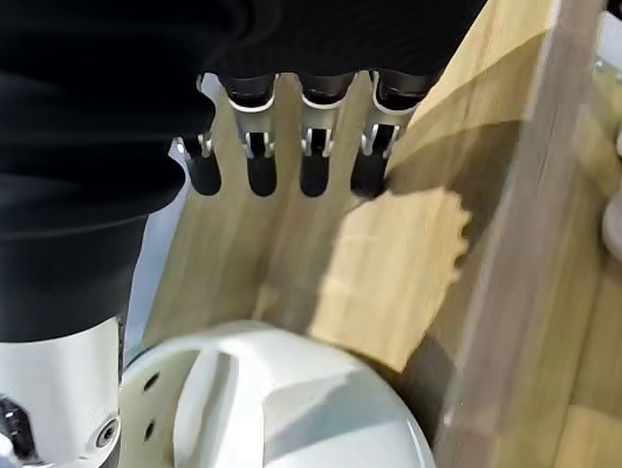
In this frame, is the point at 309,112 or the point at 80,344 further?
the point at 309,112

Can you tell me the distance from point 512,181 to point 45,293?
13.0 centimetres

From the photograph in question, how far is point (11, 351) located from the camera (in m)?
0.06

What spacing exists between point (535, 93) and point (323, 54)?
89 millimetres

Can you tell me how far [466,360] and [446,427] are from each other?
0.02 meters

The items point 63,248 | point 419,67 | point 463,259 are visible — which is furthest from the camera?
point 463,259

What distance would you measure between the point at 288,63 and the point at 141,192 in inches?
1.61

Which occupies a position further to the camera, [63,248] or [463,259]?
[463,259]

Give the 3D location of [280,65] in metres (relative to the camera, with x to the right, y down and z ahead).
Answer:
(-0.006, -0.035, 0.079)

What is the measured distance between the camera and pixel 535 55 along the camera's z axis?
0.13 metres

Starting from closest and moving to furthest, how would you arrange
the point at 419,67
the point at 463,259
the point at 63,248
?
1. the point at 63,248
2. the point at 419,67
3. the point at 463,259

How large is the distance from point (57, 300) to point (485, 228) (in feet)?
0.39

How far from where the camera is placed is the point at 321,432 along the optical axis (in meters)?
0.10

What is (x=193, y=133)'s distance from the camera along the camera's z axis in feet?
0.21

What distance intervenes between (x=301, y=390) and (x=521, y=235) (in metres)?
0.09

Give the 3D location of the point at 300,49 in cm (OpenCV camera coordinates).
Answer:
(-0.2, -3.6, 7.4)

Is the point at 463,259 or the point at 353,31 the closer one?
the point at 353,31

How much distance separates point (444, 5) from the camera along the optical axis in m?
0.07

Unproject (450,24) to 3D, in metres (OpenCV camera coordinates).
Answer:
(0.026, -0.040, 0.074)

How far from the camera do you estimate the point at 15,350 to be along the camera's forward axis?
0.206 ft

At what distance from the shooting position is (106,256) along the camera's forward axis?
65mm

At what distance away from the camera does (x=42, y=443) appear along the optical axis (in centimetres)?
7.4

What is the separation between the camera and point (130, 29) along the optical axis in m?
0.05
